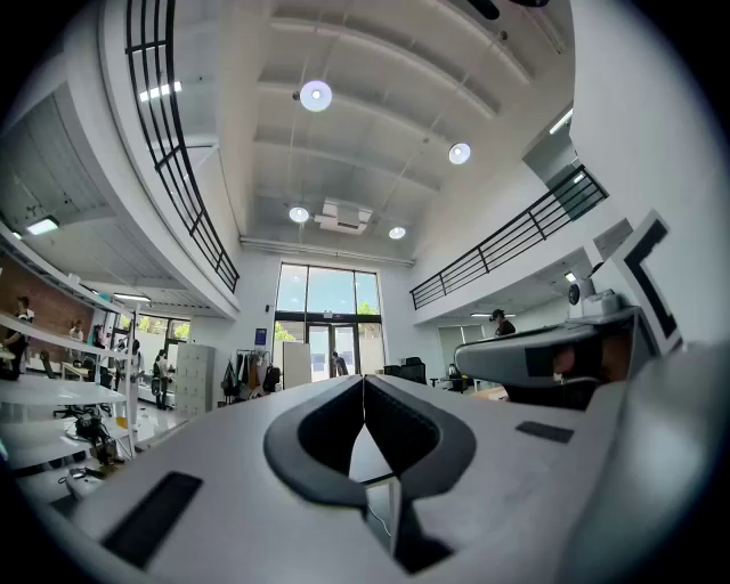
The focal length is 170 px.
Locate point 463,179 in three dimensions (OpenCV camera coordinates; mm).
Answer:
(3136, -3541, 4396)

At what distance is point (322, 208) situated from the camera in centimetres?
558.9

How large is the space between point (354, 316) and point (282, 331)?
2418mm

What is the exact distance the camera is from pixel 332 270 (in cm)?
641.1

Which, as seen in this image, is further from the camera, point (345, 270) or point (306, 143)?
point (345, 270)

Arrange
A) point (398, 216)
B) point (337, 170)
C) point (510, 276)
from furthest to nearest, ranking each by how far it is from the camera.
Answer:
point (398, 216)
point (337, 170)
point (510, 276)

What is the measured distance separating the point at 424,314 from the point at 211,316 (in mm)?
6815

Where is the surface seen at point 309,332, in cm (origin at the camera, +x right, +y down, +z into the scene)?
(-172.0, 128.6, 529.9)

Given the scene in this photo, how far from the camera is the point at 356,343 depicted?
5658 millimetres

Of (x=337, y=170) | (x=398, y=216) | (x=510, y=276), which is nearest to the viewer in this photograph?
(x=510, y=276)

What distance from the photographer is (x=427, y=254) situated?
6112 mm

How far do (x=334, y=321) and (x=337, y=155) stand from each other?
5024 mm

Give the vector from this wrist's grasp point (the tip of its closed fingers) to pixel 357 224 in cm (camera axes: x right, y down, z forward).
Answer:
(-17.9, -200.8, 462.1)

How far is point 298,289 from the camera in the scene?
5606 millimetres

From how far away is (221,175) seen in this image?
2848 mm

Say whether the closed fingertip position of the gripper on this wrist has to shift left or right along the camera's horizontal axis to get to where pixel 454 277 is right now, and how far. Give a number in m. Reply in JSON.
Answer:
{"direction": "right", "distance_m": 2.799}

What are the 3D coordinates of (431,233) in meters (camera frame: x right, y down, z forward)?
(2.481, -2.157, 5.860)

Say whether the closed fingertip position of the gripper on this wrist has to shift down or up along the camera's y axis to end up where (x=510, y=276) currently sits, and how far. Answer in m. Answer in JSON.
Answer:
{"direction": "up", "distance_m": 0.426}

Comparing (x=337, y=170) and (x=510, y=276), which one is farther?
(x=337, y=170)

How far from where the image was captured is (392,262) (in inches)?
274.09

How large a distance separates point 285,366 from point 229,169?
543.5 centimetres

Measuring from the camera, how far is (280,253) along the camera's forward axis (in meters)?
5.586

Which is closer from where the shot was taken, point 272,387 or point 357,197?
point 272,387

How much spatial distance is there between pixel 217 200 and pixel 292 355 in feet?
15.045

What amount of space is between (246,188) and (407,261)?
6.162 metres

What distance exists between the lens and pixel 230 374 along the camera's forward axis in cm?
348.1

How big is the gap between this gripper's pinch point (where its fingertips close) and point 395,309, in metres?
6.361
